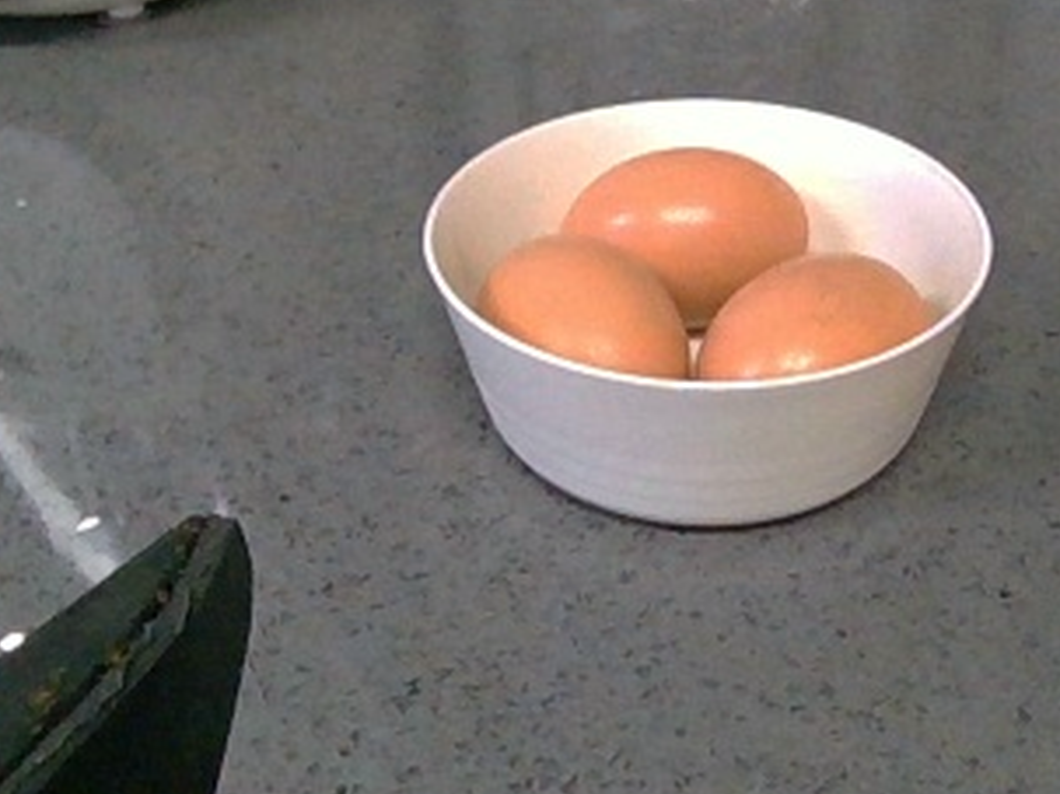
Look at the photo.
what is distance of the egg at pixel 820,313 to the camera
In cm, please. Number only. 27.0
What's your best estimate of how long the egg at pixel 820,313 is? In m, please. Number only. 0.045
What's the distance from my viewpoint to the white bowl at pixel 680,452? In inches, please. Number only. 10.2
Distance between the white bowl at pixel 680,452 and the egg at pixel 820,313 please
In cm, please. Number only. 3.9
